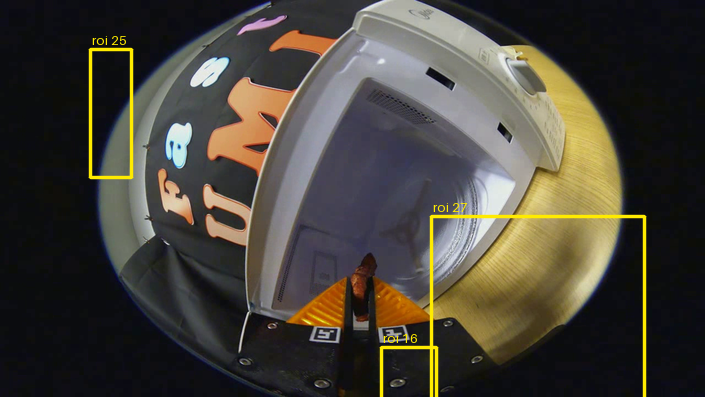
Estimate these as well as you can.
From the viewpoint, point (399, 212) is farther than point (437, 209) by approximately 2.8 inches.
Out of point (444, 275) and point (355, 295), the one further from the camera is point (444, 275).
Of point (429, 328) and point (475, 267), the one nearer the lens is point (429, 328).
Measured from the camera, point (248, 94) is 15.3 inches away.
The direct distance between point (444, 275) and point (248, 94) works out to 28.2 inches.
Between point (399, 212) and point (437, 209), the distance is 3.2 inches.
